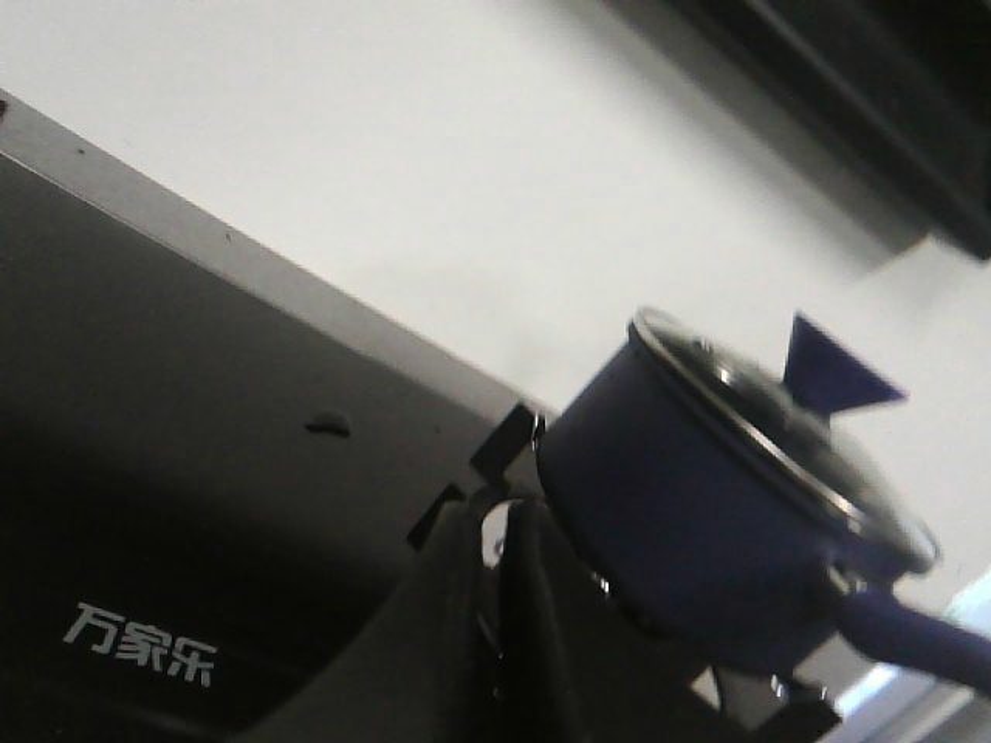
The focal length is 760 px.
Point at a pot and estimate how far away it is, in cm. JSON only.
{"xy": [703, 483], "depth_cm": 29.0}
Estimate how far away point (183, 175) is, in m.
0.526
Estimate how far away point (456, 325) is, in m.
0.606
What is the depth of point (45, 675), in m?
0.219
